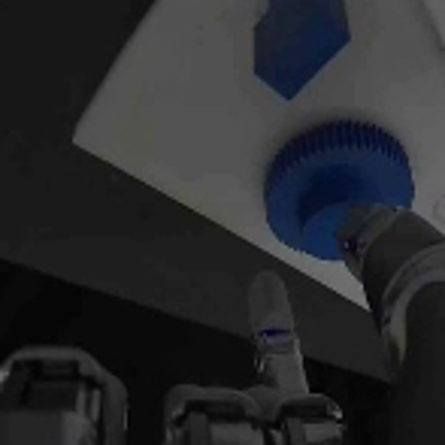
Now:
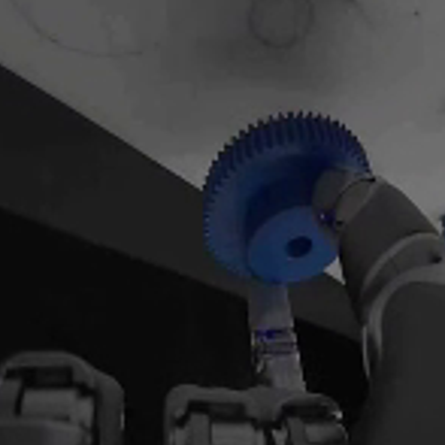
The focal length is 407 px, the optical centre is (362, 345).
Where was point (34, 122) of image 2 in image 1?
[244, 266]
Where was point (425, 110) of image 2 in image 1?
out of view
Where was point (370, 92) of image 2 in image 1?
out of view
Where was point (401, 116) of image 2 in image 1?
out of view
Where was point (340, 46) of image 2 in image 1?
out of view
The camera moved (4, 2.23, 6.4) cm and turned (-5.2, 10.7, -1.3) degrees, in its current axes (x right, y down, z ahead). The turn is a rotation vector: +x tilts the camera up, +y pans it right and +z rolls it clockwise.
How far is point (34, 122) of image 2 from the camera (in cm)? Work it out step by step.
In image 1: (244, 266)
Lens distortion: too large to triangulate
Depth ≈ 13.1 cm
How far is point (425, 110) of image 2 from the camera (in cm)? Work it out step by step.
In image 1: out of view, so can't triangulate
Depth ≈ 18.8 cm
